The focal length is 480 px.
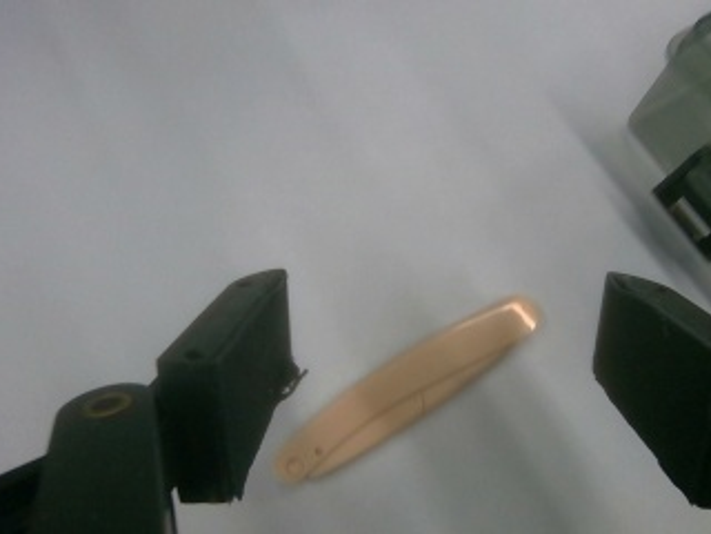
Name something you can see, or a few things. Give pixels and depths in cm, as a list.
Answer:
- small tan clip (407, 386): 12.8 cm

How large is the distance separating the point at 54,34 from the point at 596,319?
0.672 ft

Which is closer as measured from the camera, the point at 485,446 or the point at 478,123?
the point at 485,446

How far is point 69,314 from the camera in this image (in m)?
0.150

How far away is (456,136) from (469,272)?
46 mm

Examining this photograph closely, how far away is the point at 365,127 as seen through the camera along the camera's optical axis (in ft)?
0.519

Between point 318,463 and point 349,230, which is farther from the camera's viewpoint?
point 349,230

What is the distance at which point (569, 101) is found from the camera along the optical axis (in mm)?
154

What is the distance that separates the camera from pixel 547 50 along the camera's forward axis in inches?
6.32

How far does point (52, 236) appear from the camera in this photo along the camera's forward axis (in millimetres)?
157

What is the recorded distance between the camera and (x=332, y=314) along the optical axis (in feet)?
0.467

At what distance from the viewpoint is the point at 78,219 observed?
158mm

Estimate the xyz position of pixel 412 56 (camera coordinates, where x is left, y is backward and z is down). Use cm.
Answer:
(-2.0, -16.4, -7.2)

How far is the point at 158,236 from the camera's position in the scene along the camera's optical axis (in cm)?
15.4

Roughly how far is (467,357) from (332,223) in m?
0.057

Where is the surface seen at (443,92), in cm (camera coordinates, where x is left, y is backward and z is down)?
(-3.0, -15.9, -5.8)

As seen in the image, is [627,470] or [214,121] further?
[214,121]

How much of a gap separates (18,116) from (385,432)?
6.21 inches
